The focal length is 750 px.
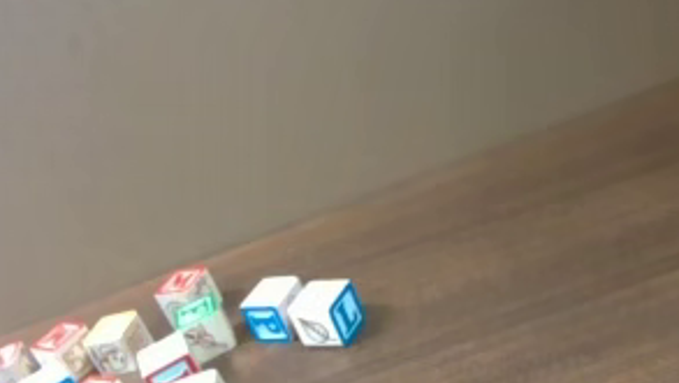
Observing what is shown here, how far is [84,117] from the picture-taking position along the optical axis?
23.99 inches

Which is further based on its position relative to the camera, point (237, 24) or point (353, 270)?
point (237, 24)

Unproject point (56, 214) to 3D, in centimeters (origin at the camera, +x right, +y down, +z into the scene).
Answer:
(-22.6, 1.8, 64.0)

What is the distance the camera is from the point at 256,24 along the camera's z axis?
589 mm

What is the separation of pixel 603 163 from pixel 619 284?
5.97 inches

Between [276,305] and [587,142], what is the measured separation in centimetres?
27.7

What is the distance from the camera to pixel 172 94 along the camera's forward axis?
23.88 inches

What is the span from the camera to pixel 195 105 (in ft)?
2.00

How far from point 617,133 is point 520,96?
0.09 metres

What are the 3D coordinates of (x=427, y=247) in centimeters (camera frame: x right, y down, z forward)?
(6.4, 3.9, 53.1)

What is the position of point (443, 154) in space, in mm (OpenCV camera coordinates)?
(91, -32, 639)

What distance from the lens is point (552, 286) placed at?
43.3 centimetres

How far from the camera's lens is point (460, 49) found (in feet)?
1.98

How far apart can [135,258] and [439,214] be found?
264 millimetres

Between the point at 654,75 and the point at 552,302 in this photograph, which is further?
the point at 654,75

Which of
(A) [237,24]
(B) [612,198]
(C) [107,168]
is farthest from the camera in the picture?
(C) [107,168]

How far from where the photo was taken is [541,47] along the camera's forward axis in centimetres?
60.8

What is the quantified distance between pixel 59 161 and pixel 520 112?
0.38 m

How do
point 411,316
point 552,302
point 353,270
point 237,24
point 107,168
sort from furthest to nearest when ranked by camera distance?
point 107,168 > point 237,24 > point 353,270 > point 411,316 > point 552,302

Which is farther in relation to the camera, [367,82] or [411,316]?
[367,82]

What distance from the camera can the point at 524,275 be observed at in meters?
0.45

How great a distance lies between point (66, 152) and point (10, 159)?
0.138ft

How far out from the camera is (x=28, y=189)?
62.9 cm
